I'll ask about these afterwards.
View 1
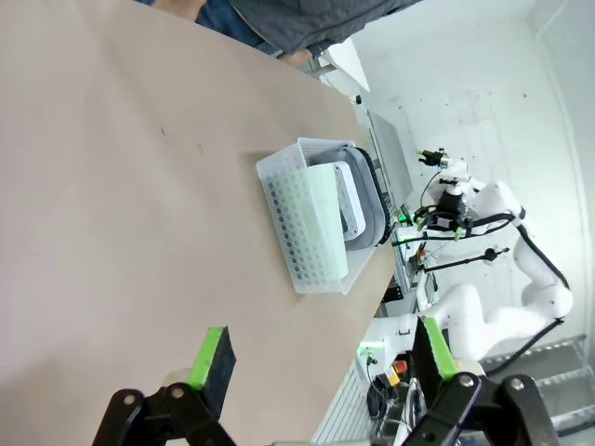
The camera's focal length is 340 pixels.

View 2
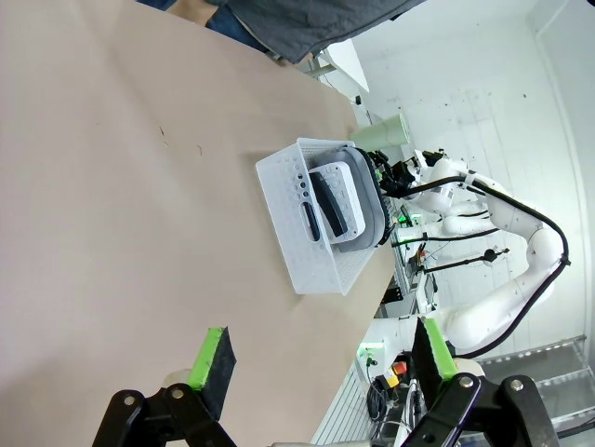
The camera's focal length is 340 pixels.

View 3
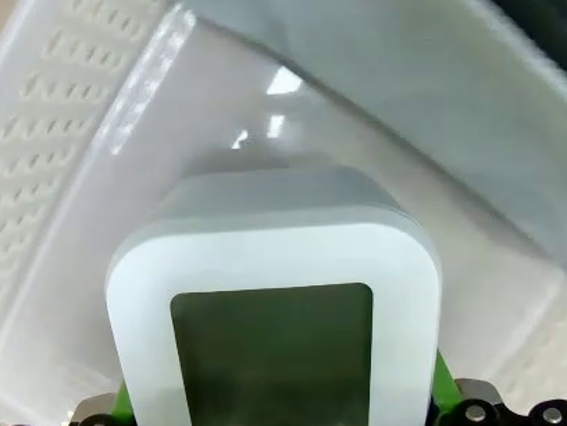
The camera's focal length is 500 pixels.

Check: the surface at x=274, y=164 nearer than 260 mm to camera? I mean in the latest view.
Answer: Yep
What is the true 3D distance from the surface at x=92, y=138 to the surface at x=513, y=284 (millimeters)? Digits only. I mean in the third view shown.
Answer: 174
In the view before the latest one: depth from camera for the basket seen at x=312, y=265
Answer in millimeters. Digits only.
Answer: 446
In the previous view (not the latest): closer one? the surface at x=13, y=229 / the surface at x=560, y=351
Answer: surface at x=13, y=229
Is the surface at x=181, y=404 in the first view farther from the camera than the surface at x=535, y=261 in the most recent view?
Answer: Nope
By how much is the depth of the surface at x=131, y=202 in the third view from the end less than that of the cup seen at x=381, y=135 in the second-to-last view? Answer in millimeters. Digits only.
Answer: 617
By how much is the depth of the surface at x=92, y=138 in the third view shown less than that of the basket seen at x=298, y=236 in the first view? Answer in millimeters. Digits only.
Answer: 275
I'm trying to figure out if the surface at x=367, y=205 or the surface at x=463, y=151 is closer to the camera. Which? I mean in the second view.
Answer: surface at x=367, y=205
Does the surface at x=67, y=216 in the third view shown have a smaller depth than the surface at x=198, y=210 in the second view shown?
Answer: Yep
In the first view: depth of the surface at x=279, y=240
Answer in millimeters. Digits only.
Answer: 463
